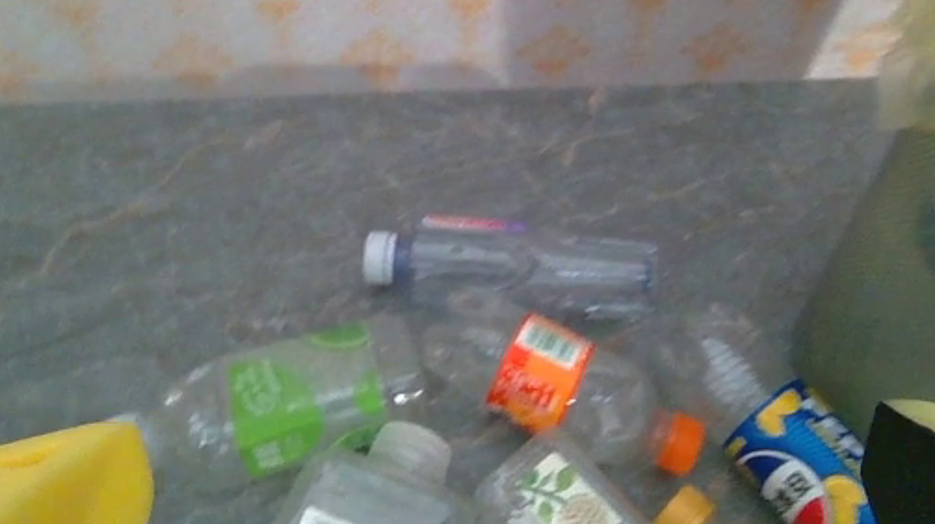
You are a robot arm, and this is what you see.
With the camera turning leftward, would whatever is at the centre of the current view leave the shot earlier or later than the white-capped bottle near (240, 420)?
earlier
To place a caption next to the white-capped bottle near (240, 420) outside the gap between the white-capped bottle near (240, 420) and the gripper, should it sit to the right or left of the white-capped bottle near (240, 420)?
left
